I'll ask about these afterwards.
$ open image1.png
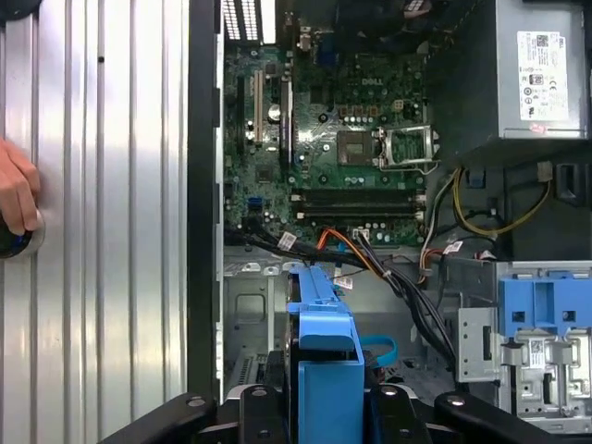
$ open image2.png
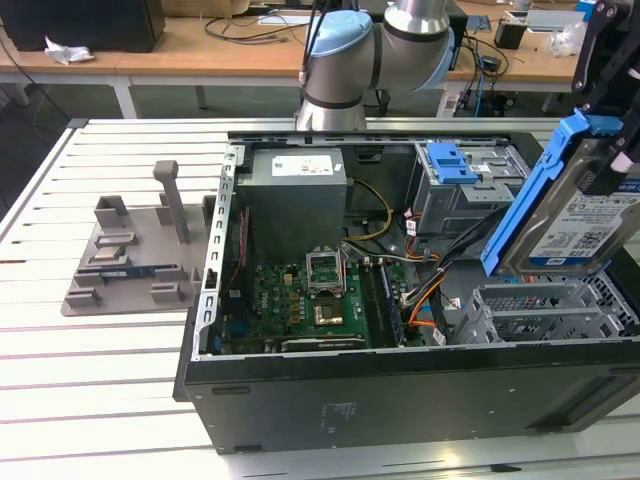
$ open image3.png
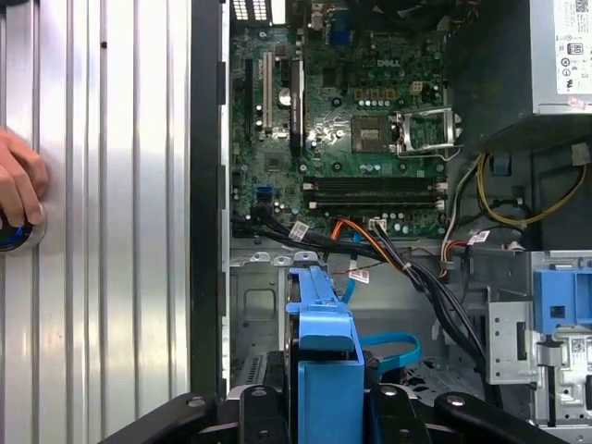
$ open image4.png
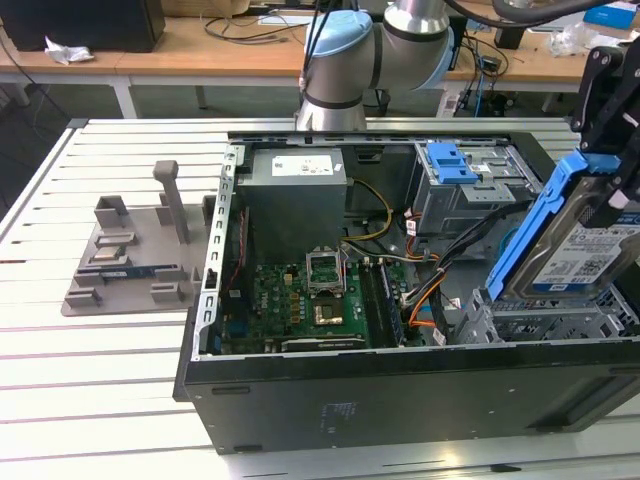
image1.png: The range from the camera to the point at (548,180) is 0.378 m.
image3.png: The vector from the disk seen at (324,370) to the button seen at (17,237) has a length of 0.426 m.
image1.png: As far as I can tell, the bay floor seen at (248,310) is 0.450 m from the camera.
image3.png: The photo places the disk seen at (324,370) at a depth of 0.120 m.
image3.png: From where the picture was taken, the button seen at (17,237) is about 0.402 m away.
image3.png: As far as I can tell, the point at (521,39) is 0.293 m from the camera.
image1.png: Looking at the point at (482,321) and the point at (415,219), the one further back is the point at (415,219).
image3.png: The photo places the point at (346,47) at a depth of 0.423 m.
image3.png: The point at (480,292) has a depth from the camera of 0.350 m.
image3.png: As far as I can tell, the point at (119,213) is 0.431 m from the camera.
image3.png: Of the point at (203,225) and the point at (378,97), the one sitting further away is the point at (378,97).
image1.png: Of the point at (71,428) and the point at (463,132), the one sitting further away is the point at (71,428).
